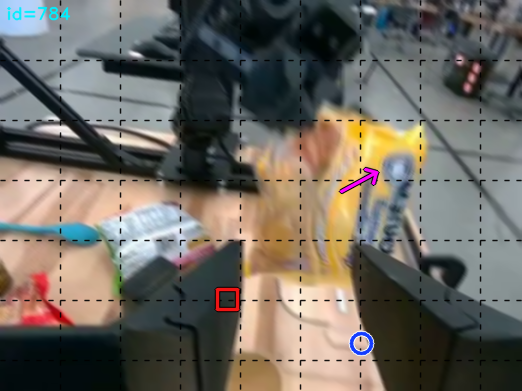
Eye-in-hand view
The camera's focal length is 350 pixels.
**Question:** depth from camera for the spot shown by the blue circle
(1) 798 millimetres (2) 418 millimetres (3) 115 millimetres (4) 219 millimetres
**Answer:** 2

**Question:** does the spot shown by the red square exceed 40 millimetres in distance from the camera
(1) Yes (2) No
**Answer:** 1

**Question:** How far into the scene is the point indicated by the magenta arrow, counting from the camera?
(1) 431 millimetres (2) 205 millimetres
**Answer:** 2

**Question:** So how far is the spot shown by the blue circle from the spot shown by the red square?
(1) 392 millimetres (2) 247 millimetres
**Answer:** 1

